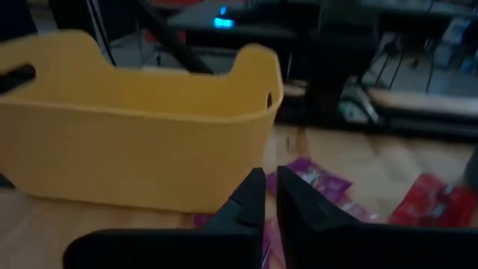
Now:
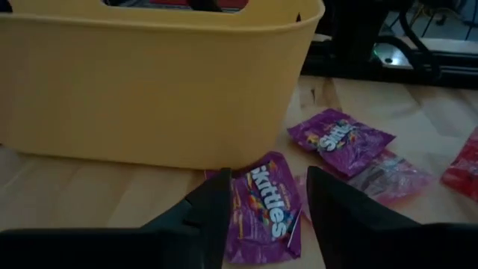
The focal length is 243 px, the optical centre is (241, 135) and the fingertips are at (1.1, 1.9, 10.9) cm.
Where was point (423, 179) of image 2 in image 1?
[373, 220]
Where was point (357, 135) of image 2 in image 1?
[321, 182]
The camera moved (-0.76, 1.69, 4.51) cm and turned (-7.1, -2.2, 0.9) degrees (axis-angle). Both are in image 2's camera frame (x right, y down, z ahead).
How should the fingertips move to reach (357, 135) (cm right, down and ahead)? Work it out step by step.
Match in image 1: (321, 182)
Lens distortion: small
With the camera's turn undone = (321, 182) rotated by (7.1, 2.2, -0.9) degrees = (331, 150)
Disparity in x = 331 - 357 = -26 px
Pixels from centre = 331 - 241 = 90 px
Depth = (focal length · move right - pixels from centre · move ahead) / disparity = (243 · (-0.76) - 90 · 4.51) / (-26) = (-184.68 - 405.9) / (-26) = -590.58 / (-26) = 22.7 cm
Right of the camera = (x - centre x) · depth / focal length = (357 - 241) · 22.7 / 243 = 10.8 cm
Down from the camera = (y - centre y) · depth / focal length = (135 - 135) · 22.7 / 243 = 0.0 cm
Offset = (right, down, depth) - fingertips = (10.8, 0.0, 22.7) - (1.1, 1.9, 10.9) = (9.7, -1.9, 11.8) cm
If I closed now, would that point be between the fingertips? no
